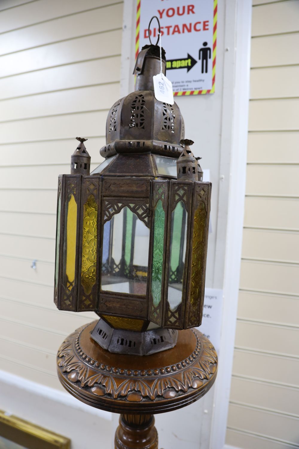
**distance from camera to the tag string? Report lengths in inches. A rough figure will do. Answer in JSON.**
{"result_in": 23}

**What's the 3D distance the auction lot tag seen at (163, 89) to the tag string seen at (160, 53)? Report lengths in inches. A rough figure will do. Answer in JSON.**
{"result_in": 3}

**Which is further off, the pierced metal dome or point (261, 358)? Answer in JSON.**
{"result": "point (261, 358)"}

**Quick one: depth of the auction lot tag? Report lengths in inches. A rough figure will do. Answer in JSON.**
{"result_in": 22}

**how far away is the lantern suspension loop from the camera in this shot
Report lengths in inches. A rough figure will do. Answer in JSON.**
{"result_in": 24}

**Checking: how far is point (121, 153) from my camera right now? Report lengths in inches. A rough figure will do. Answer in JSON.**
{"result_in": 22}

**Which has the larger depth value, point (138, 341) or point (268, 300)? Answer in JSON.**
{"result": "point (268, 300)"}

